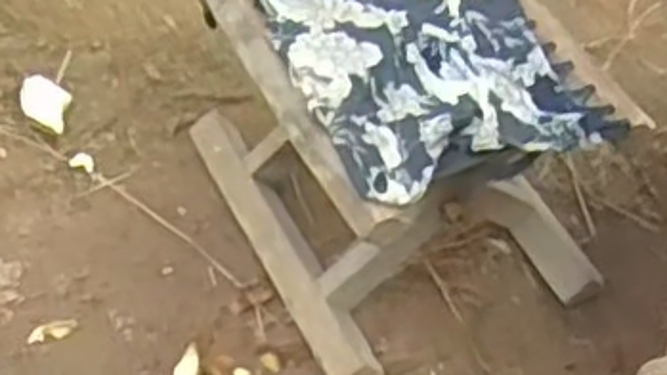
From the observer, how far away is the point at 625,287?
844 mm

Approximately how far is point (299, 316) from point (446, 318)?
4.29 inches

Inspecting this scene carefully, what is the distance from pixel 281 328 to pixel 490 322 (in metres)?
0.155

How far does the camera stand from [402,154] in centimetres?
65.7

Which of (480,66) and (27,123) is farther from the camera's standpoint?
(27,123)

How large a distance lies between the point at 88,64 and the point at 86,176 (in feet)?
0.384

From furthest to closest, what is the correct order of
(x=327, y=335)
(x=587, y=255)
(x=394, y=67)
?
(x=587, y=255) → (x=327, y=335) → (x=394, y=67)

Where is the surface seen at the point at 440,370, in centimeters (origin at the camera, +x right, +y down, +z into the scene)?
(7.6, 12.9, 77.9)

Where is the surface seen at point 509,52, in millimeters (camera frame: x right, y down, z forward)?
(117, -89, 732)

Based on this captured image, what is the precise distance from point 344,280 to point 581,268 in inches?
7.15

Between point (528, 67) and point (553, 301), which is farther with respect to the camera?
point (553, 301)

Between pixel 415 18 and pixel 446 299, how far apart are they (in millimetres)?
214

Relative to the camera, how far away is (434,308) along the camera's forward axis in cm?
82.2

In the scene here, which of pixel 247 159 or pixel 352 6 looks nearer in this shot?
pixel 352 6

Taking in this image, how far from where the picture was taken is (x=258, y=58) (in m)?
0.722

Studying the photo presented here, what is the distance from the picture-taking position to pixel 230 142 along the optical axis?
896mm

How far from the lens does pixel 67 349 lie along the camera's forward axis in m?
0.795

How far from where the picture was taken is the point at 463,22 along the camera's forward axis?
751 millimetres

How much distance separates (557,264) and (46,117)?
427 millimetres

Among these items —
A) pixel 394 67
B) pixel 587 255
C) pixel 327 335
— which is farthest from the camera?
pixel 587 255

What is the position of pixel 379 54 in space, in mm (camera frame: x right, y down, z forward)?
(30, -85, 712)

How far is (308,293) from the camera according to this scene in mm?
804

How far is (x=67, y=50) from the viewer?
961 mm
